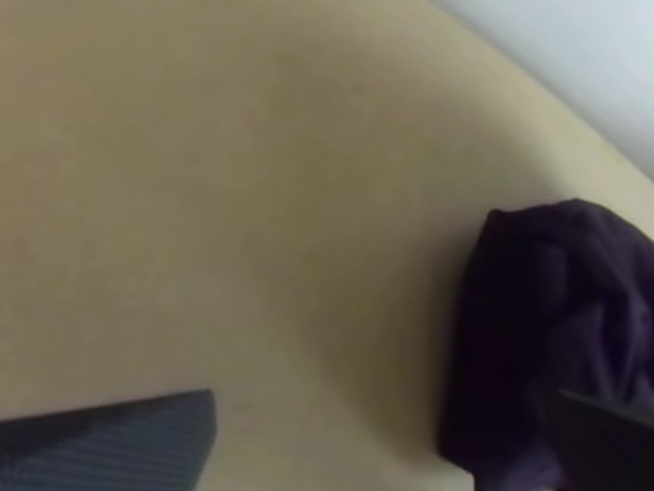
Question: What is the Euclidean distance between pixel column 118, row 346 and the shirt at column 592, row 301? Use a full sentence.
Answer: From pixel column 118, row 346 to the shirt at column 592, row 301 it is 0.279m.

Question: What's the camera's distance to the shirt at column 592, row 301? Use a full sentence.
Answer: By my estimate, the shirt at column 592, row 301 is 0.340m from the camera.

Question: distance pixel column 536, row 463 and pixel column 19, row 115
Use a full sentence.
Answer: The direct distance between pixel column 536, row 463 and pixel column 19, row 115 works out to 0.351m.

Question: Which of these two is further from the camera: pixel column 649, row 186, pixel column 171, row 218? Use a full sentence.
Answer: From the camera's viewpoint, the farther of pixel column 649, row 186 and pixel column 171, row 218 is pixel column 649, row 186.

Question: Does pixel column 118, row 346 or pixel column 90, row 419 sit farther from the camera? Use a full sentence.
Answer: Comparing pixel column 90, row 419 and pixel column 118, row 346, the more distant object is pixel column 118, row 346.

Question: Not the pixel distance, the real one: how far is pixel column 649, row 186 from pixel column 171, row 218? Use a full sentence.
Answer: The segment joining pixel column 649, row 186 and pixel column 171, row 218 has a length of 0.569m.

